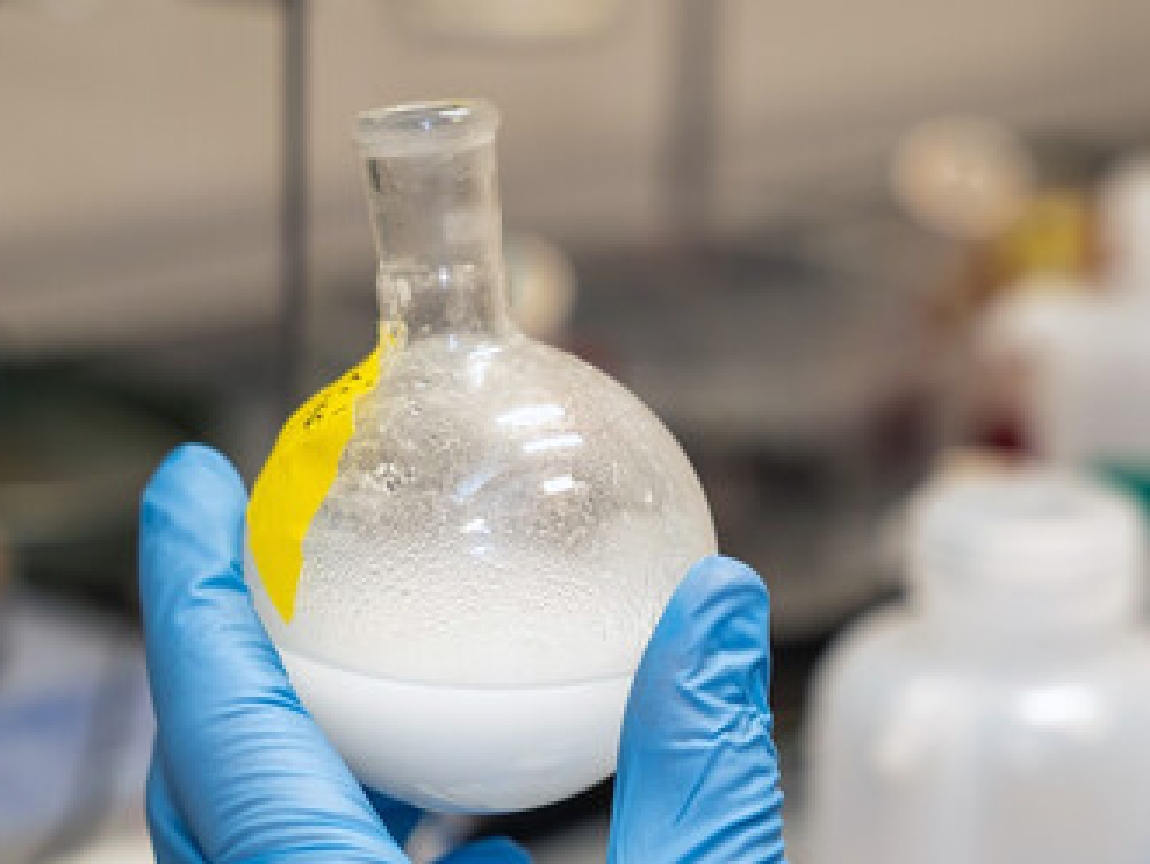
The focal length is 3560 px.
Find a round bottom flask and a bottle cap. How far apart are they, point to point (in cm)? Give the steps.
Round bottom flask: at (465, 513), depth ≈ 54.8 cm
Bottle cap: at (1029, 548), depth ≈ 70.2 cm
Offset in the image plane ≈ 11.0 cm
Depth offset = 70.2 - 54.8 = 15.4 cm
Distance = √(offset in the image plane² + depth offset²) = √(11.0² + 15.4²) = 18.9 cm
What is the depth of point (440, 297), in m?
0.57
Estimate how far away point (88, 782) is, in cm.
88.6
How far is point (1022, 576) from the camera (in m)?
0.70
